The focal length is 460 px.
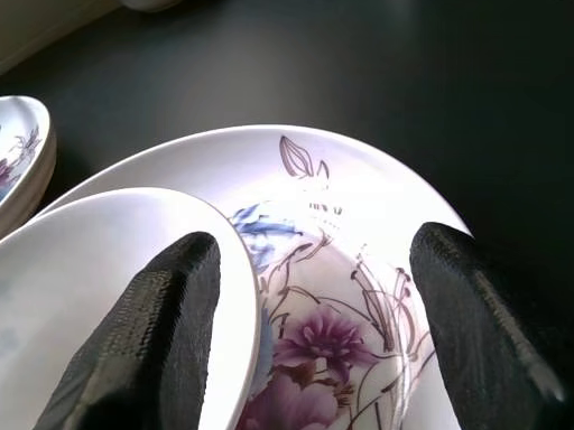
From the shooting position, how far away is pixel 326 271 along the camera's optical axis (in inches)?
6.76

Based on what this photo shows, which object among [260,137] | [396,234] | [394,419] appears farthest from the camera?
[260,137]

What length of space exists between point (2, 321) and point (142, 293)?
0.14 metres

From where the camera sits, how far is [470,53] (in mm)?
256

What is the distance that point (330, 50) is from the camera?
313 millimetres

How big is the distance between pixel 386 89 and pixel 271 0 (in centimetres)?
22.2

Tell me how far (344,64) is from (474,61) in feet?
0.26

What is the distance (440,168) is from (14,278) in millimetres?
180

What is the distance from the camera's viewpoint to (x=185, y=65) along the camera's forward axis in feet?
1.22

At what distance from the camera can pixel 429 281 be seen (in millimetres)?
94

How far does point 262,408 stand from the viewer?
141 mm

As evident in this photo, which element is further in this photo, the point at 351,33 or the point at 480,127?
the point at 351,33

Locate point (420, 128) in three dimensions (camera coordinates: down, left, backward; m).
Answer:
(-0.042, -0.064, -0.219)

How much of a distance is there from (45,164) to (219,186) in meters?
0.13

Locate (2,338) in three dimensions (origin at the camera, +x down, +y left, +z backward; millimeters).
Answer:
(48, 109, -171)

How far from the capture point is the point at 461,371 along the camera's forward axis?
79mm

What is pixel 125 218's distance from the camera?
181 mm

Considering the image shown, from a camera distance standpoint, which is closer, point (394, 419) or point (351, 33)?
point (394, 419)

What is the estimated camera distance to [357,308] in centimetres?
15.7

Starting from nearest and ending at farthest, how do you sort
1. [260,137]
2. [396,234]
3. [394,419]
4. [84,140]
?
[394,419], [396,234], [260,137], [84,140]

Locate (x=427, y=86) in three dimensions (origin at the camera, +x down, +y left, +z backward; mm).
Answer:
(-69, -75, -244)

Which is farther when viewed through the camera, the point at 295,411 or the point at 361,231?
the point at 361,231
